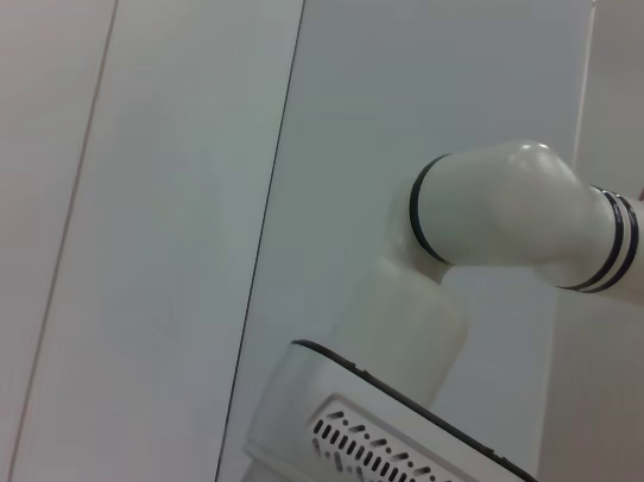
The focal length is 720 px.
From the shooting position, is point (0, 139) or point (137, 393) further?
point (137, 393)

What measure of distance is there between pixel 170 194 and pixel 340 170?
275 mm

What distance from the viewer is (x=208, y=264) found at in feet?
2.772

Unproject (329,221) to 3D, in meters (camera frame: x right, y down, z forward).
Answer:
(0.010, -0.026, 0.948)

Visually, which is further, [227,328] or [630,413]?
[630,413]

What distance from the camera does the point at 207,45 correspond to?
0.800 meters

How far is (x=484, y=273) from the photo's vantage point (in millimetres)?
890

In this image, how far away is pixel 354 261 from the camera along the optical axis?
93.0 cm

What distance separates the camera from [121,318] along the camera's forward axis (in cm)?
69.7

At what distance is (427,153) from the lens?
3.060 ft

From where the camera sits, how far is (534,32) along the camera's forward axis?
36.58 inches

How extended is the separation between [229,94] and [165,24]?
148 millimetres

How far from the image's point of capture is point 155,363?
76.0 centimetres

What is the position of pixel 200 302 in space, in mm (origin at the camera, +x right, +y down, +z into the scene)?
(-141, 71, 835)

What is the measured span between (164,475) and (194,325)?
16.6 centimetres

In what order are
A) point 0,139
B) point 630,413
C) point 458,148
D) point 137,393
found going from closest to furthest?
1. point 0,139
2. point 137,393
3. point 458,148
4. point 630,413

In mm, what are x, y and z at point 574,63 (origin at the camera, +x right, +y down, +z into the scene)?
(311, -220, 911)

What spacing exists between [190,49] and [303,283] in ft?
1.093

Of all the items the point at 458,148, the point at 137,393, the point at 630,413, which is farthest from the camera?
the point at 630,413

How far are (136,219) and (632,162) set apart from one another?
1.489 meters

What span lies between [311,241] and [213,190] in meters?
0.168

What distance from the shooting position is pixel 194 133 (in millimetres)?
790
